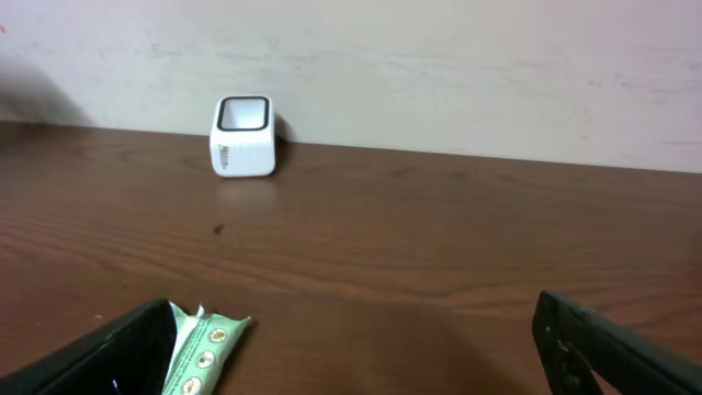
gripper tip distance to the long green package ... 8 in
